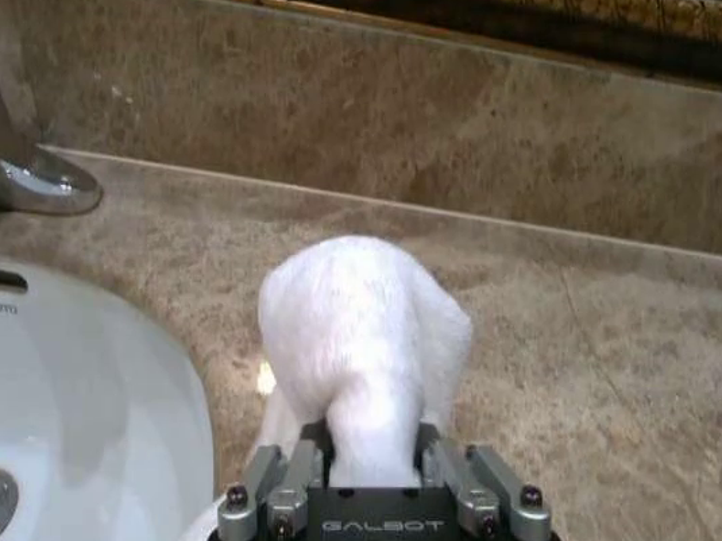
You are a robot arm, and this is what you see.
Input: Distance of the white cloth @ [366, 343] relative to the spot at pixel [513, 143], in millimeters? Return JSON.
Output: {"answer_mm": 272}
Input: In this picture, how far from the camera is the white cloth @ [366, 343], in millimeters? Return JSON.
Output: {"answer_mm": 184}
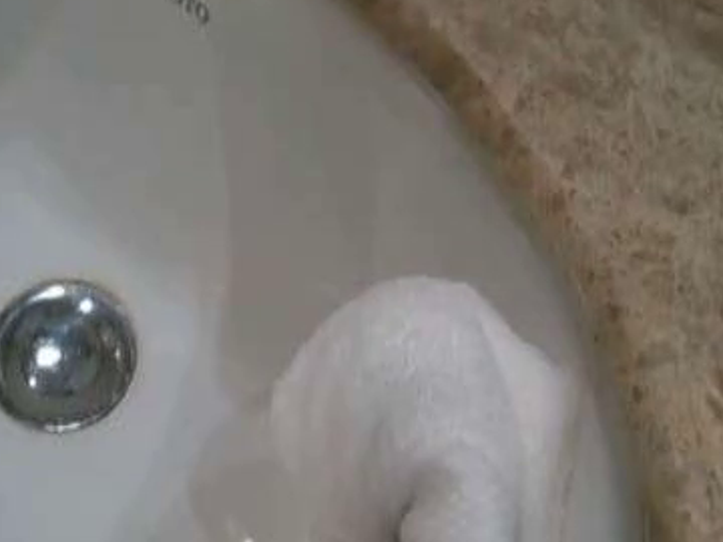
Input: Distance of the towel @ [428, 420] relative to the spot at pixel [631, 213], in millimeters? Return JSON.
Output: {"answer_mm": 80}
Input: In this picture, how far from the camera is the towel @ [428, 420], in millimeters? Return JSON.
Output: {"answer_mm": 180}
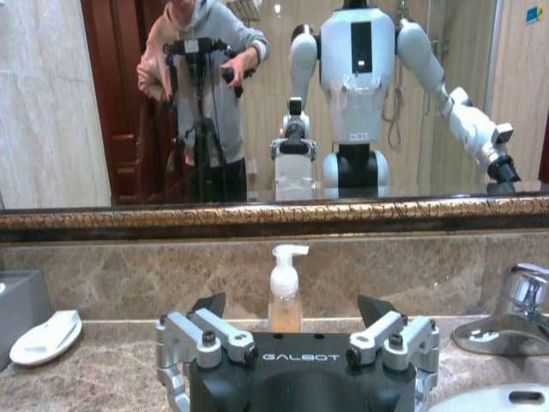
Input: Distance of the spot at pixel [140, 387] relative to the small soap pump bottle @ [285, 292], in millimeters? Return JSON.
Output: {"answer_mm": 246}
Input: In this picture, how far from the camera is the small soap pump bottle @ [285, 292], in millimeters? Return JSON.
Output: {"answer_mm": 391}
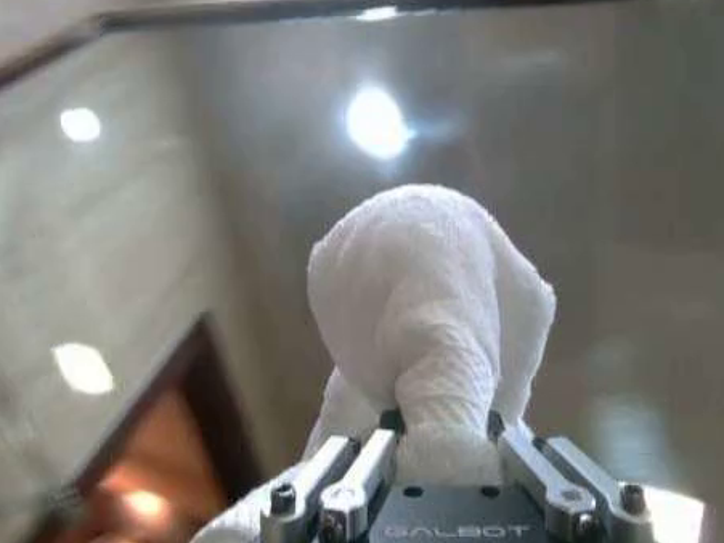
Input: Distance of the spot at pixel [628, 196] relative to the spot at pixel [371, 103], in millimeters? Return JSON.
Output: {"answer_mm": 579}
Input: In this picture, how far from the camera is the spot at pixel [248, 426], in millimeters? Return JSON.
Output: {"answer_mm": 1703}
